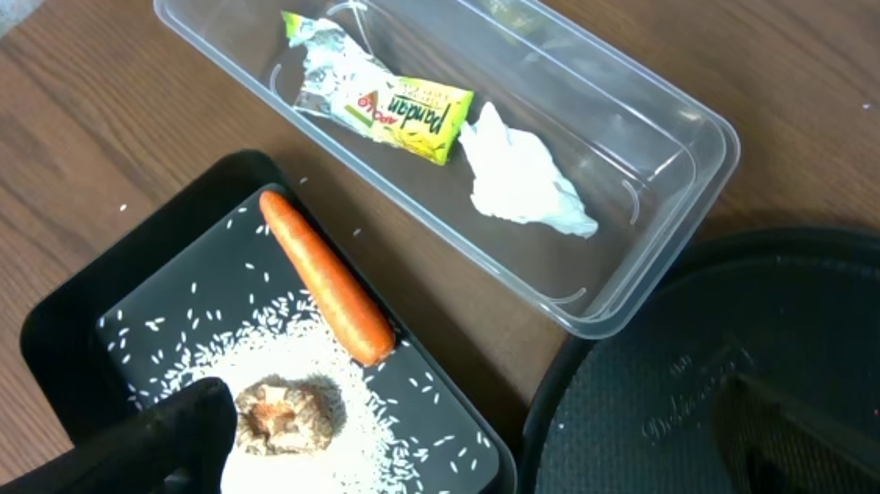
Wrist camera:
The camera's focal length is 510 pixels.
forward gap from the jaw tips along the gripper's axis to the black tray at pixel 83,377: 17.6 cm.
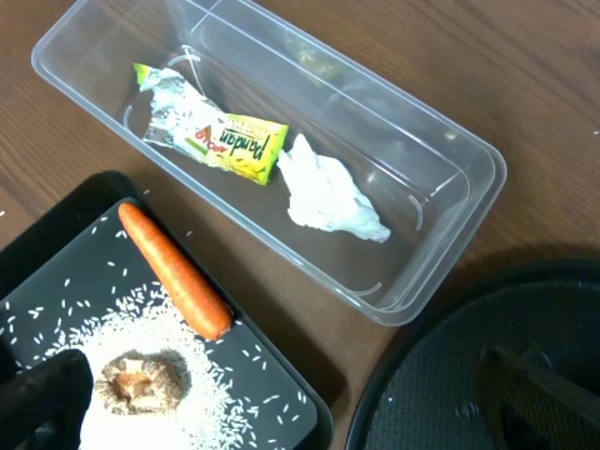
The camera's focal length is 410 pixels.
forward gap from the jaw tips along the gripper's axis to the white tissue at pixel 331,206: 22.1 cm.
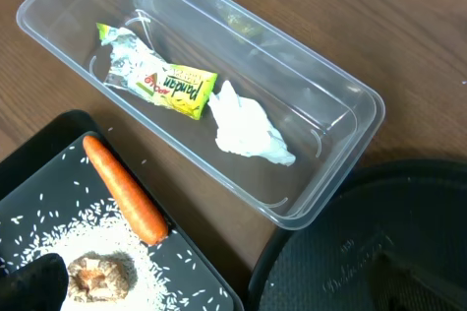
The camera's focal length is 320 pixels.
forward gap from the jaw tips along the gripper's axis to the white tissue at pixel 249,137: 22.0 cm.
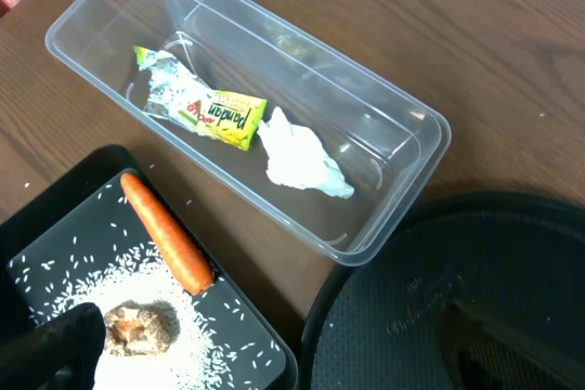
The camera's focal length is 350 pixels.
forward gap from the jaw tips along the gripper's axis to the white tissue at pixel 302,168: 21.9 cm.
